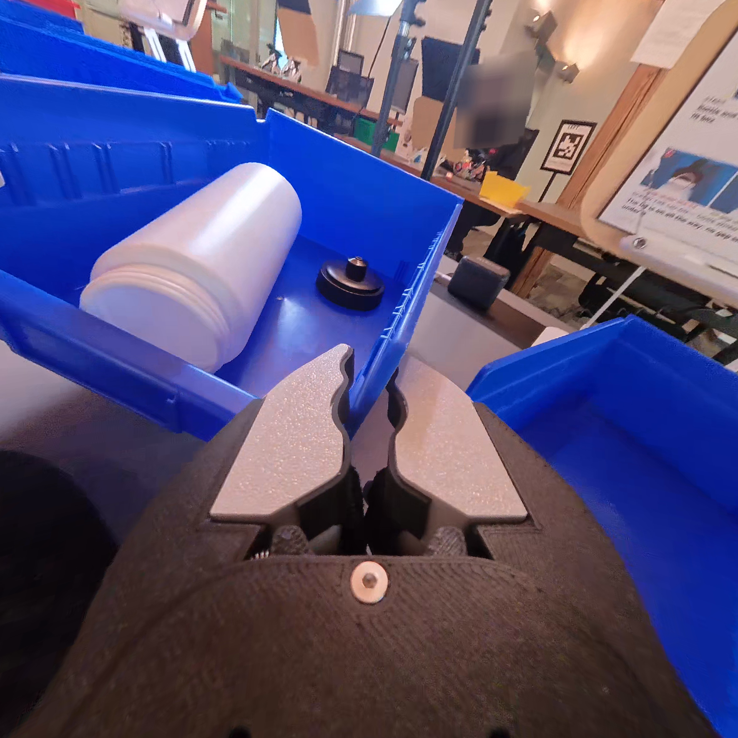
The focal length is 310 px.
Of the black lid @ 350,284 and the white bottle @ 191,256, the one nearer the lens is the white bottle.
Between the spot at pixel 266,416 and the blue bin @ 359,191, the one that comes first in depth is the spot at pixel 266,416.
The z-distance from the camera to the spot at pixel 388,248 is 333 mm.
